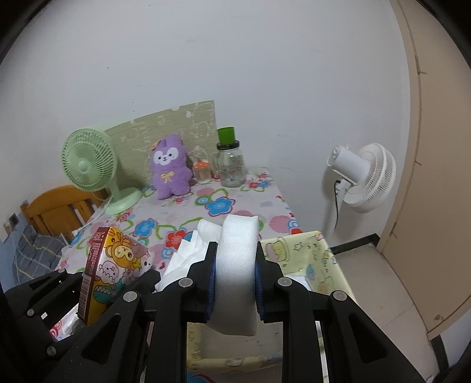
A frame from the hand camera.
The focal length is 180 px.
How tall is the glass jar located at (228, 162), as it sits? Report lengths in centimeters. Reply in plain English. I'd say 12.7 centimetres.
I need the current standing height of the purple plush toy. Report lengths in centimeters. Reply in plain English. It's 16.3 centimetres tall.
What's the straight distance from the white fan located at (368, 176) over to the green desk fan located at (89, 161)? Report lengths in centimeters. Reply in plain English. The distance is about 92.3 centimetres.
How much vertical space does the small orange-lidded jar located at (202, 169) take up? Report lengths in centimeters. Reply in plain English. It's 7.9 centimetres tall.
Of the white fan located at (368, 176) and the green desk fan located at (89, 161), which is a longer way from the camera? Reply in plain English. The white fan is the farther one.
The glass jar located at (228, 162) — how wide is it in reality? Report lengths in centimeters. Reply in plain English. About 9.5 centimetres.
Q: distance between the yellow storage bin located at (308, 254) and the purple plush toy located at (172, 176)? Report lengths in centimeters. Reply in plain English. Roughly 47.0 centimetres.
